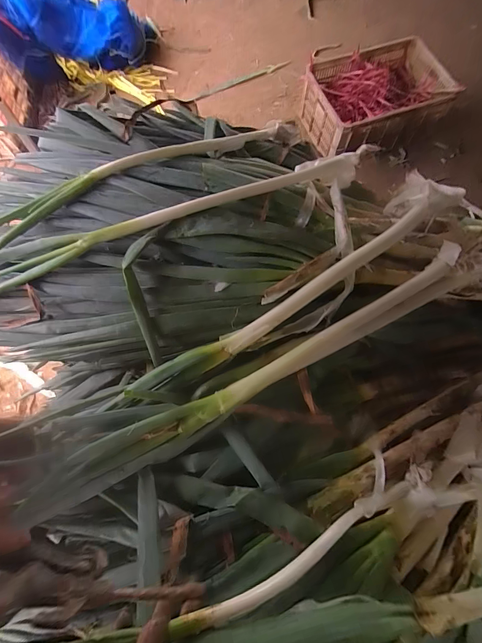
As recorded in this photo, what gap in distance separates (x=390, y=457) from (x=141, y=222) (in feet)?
1.66

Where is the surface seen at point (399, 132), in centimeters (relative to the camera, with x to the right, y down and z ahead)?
(70.6, -84.1, 140.4)

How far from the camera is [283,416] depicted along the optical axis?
47.2 cm

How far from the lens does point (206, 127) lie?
1.889ft

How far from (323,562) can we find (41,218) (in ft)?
2.09

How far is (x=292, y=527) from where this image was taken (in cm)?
40.7

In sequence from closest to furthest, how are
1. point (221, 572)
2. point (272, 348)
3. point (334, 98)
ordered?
point (221, 572), point (272, 348), point (334, 98)

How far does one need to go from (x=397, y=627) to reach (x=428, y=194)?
20.24 inches

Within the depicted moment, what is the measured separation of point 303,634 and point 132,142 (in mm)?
699

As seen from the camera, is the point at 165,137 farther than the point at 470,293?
Yes

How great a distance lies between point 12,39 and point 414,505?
7.106 ft

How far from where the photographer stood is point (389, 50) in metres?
1.40

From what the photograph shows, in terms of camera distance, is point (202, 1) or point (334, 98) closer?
point (334, 98)

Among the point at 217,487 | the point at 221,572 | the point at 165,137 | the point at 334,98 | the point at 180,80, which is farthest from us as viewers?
the point at 180,80

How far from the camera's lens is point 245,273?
474 mm

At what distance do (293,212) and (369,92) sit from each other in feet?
4.14

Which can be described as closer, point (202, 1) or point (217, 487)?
point (217, 487)

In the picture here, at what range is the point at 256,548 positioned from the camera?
0.41m

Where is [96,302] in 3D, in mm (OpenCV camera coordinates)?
(-228, -30, 497)

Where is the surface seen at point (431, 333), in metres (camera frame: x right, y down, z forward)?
(0.331, 0.021, 0.548)

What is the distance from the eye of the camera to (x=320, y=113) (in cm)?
137.6

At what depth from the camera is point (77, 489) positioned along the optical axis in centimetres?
45.1

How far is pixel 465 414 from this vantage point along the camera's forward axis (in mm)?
512
